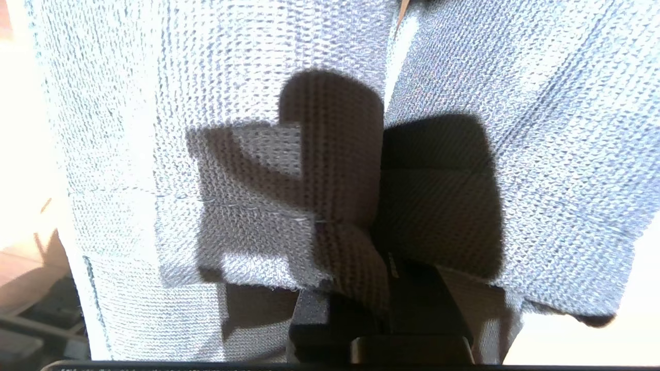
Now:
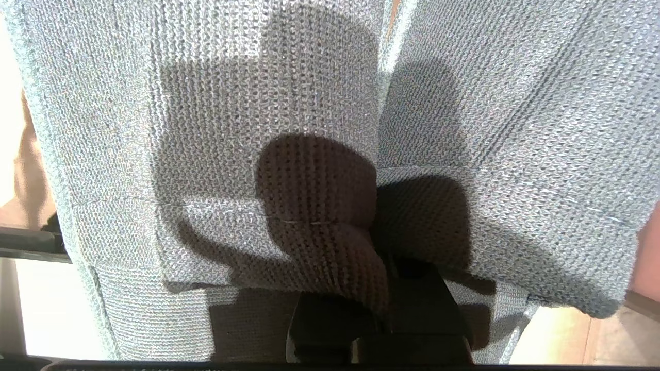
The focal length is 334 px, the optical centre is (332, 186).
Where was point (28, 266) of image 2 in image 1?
out of view
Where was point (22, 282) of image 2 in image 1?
out of view
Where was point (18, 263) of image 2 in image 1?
out of view
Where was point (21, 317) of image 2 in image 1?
out of view
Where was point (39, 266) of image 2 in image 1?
out of view
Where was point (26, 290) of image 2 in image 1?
out of view
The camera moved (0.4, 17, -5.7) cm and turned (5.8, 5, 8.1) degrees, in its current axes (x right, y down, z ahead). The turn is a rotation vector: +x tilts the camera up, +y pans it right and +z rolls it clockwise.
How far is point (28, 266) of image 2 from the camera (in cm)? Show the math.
Match in image 1: out of view, so can't triangulate
Depth ≈ 28.9 cm
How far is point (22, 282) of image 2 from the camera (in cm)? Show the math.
Match in image 1: out of view, so can't triangulate
Depth ≈ 29.0 cm
